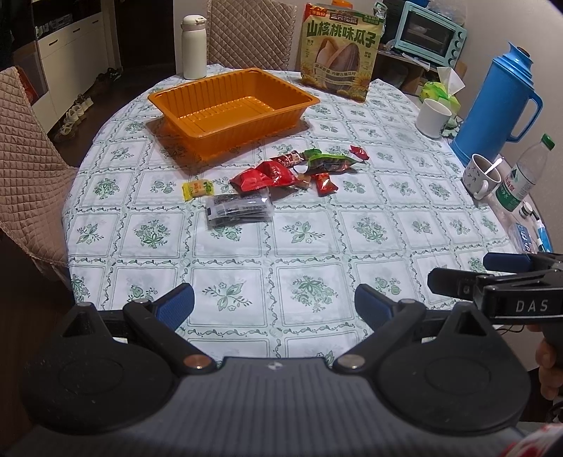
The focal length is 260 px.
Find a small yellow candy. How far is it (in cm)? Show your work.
Position in the image: (200, 187)
Endpoints: (183, 192), (213, 185)
Size in the image = sqrt((213 - 183)^2 + (192 - 185)^2) = 31 px
Real size: about 4.5 cm
Distance = focal length * real size / size in the image = 260 * 4.5 / 31 = 37.7 cm
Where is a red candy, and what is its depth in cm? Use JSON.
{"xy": [358, 151], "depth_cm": 45.1}
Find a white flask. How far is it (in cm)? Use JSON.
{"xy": [194, 35], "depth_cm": 52.0}
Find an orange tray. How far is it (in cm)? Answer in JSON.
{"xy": [223, 111], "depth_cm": 51.3}
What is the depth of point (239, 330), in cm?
25.9
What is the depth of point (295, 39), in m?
1.218
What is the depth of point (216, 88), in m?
0.503
